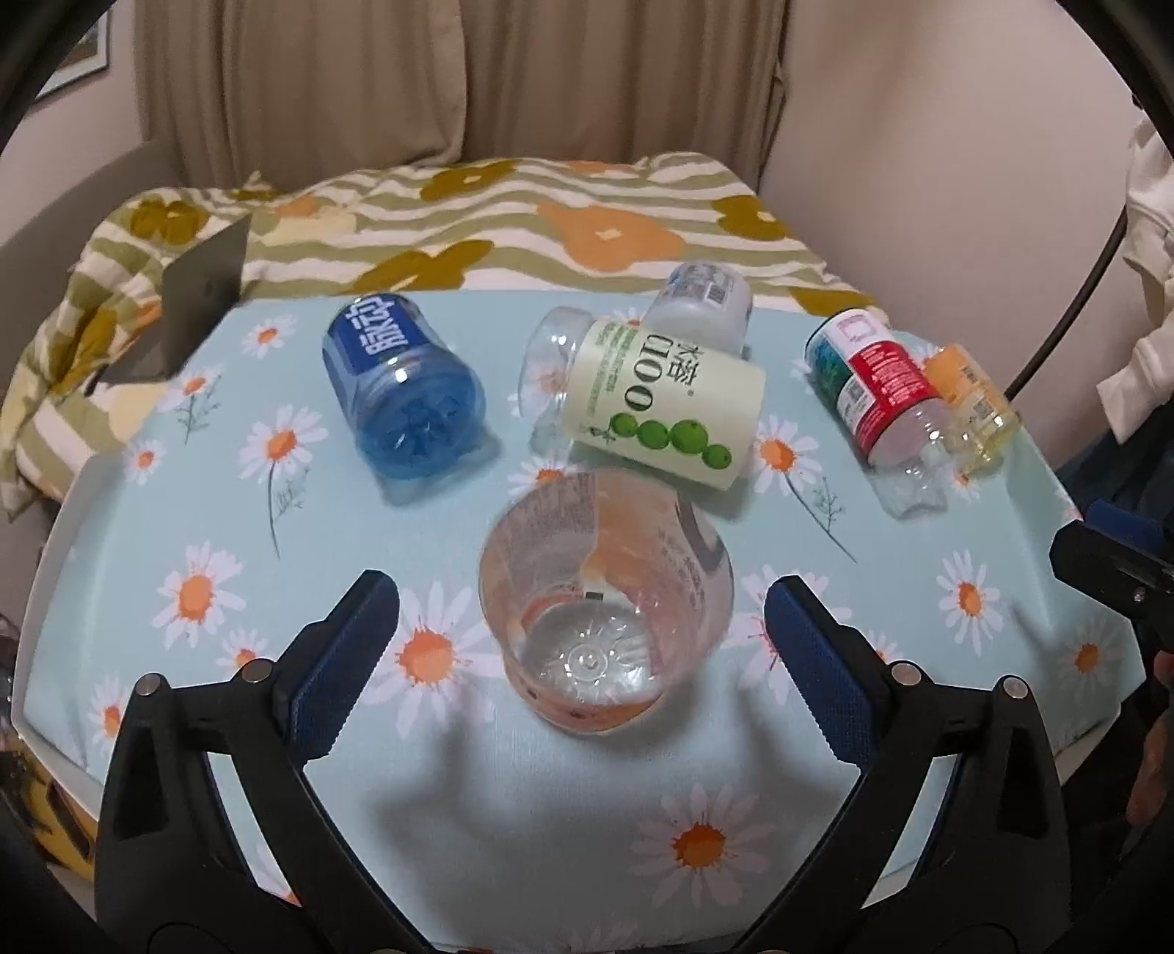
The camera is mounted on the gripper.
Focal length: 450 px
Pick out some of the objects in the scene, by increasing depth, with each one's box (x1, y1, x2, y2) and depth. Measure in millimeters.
1. blue plastic bottle: [323, 293, 484, 480]; 184 mm
2. green white plastic bottle: [519, 307, 765, 489]; 187 mm
3. clear plastic bottle: [806, 309, 953, 517]; 209 mm
4. clear plastic bottle: [641, 262, 753, 357]; 229 mm
5. floral striped blanket: [0, 153, 873, 517]; 745 mm

